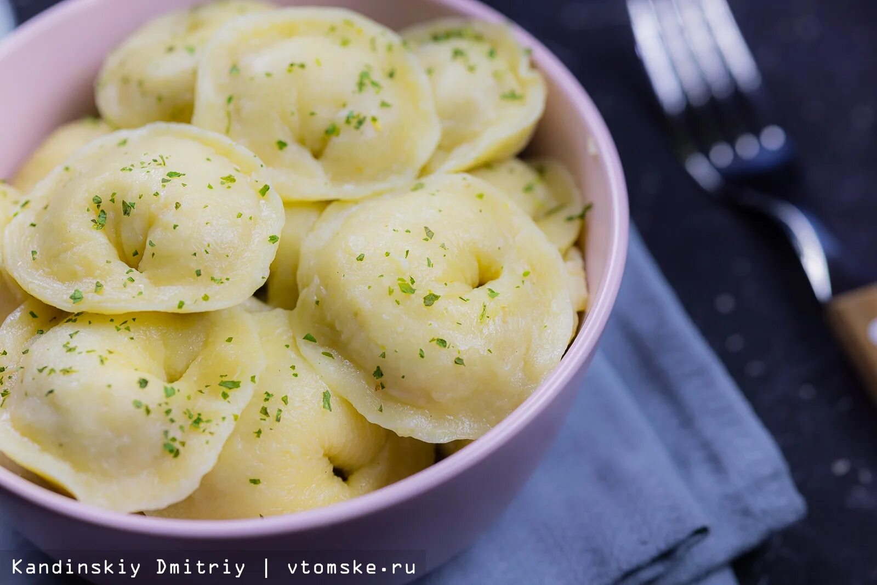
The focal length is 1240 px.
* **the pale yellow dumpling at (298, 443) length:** 46mm
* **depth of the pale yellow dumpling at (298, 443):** 199mm
